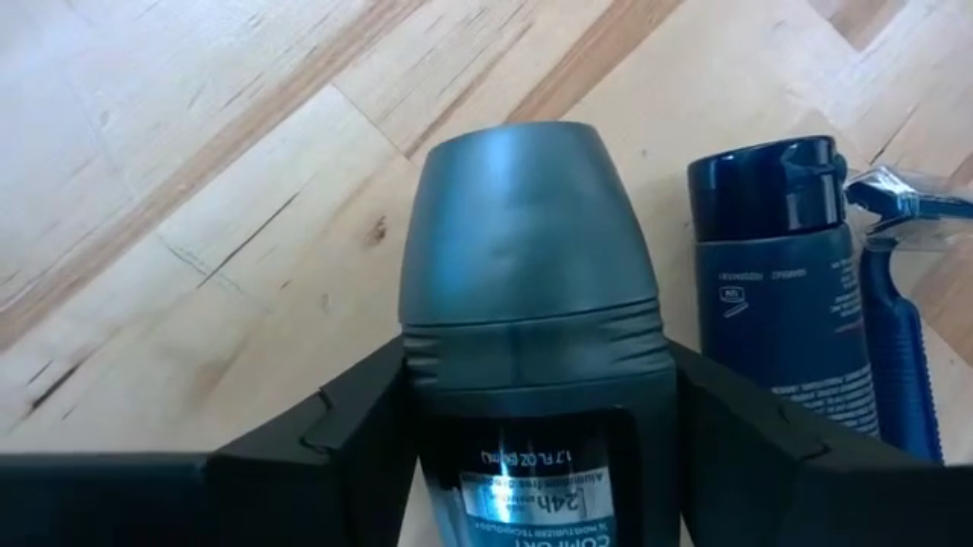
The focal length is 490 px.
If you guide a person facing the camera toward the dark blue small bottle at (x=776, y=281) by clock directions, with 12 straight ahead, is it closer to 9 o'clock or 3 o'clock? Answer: 9 o'clock
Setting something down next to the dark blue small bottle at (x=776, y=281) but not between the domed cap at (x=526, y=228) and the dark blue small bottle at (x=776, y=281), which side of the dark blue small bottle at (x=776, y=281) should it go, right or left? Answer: right
